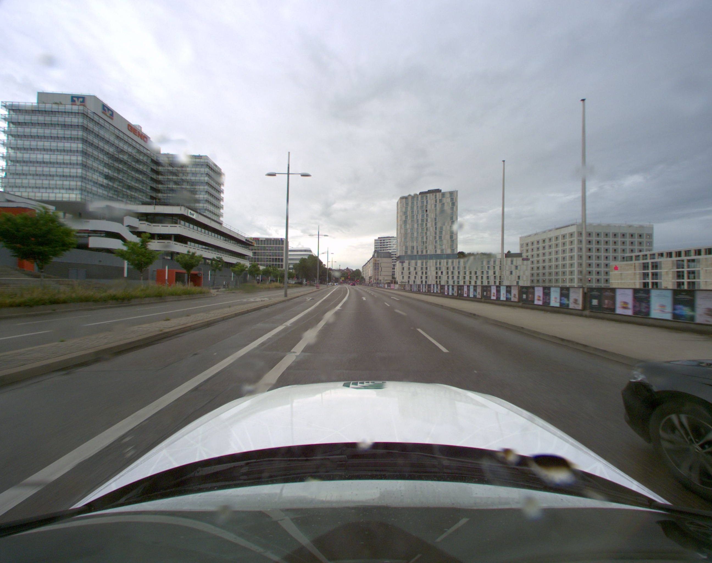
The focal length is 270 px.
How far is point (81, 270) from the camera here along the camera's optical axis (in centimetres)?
3893

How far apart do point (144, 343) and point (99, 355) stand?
124 cm

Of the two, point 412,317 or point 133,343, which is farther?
point 412,317

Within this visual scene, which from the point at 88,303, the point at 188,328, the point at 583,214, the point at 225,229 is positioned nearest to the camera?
the point at 188,328

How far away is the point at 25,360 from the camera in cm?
505

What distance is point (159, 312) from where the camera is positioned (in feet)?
52.4

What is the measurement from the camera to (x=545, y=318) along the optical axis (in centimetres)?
1040

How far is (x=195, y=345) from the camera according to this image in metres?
6.91

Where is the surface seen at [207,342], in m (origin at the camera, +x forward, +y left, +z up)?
(7.18, 4.13, -1.67)

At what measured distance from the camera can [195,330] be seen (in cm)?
925

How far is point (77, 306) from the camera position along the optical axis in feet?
55.8

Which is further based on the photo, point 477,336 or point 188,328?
point 188,328

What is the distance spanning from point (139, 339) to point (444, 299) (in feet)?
66.7

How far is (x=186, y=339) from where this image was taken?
766 centimetres

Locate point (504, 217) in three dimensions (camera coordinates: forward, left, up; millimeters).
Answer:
(16714, -9018, 3869)

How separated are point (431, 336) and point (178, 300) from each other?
27.7m

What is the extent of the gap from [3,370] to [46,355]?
100 centimetres

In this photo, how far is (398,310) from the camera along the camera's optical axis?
50.7 ft

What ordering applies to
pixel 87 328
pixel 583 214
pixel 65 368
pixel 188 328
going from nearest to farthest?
1. pixel 65 368
2. pixel 188 328
3. pixel 87 328
4. pixel 583 214

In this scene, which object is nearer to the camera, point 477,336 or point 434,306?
point 477,336

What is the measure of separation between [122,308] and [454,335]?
77.2ft

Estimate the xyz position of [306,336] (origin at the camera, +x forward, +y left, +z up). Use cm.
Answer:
(782, 159, -164)

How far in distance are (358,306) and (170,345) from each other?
473 inches
